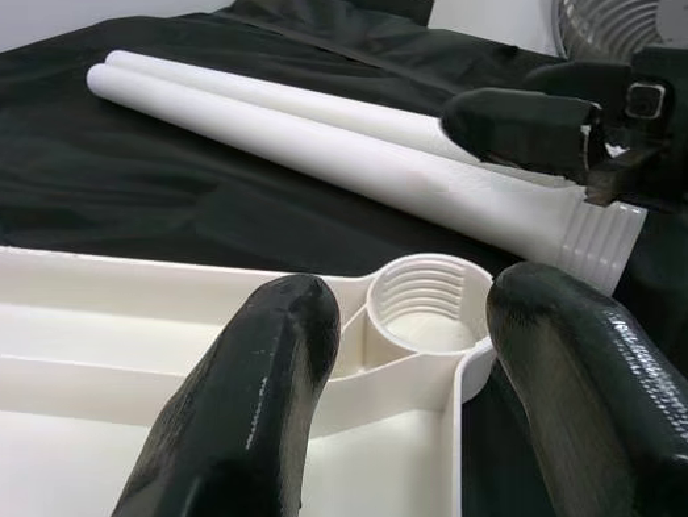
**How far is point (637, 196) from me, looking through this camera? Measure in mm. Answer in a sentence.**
From the viewpoint of this photo, point (637, 196) is 191 millimetres away.

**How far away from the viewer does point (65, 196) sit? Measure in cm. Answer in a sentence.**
From the viewpoint of this photo, point (65, 196) is 30.7 centimetres away.

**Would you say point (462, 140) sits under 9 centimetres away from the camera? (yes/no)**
No

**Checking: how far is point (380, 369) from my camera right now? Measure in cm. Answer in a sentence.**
The z-distance from the camera to point (380, 369) is 17.0 centimetres.

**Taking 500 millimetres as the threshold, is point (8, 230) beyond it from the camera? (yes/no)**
No

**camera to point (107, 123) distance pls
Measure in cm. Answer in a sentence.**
Along the camera's viewing axis, point (107, 123) is 38.6 centimetres out.

